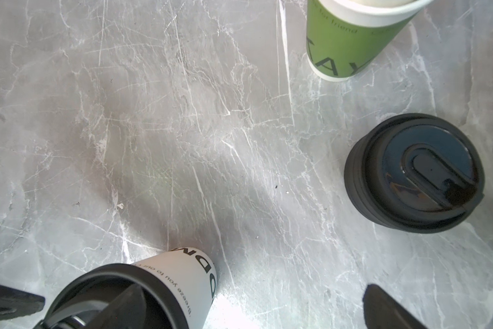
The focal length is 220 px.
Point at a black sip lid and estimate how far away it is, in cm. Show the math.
Pixel: (413, 171)
Opposite edges: (406, 230), (423, 114)
Size in the image = √((423 − 406)² + (230 − 114)²) = 117 px
Real size ≈ 8.3 cm
Distance from the camera = focal length × real size / size in the image = 220 × 8.3 / 117 = 15.6 cm
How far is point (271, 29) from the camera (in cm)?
24.1
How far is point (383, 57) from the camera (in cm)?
22.5
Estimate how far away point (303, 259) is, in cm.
21.9
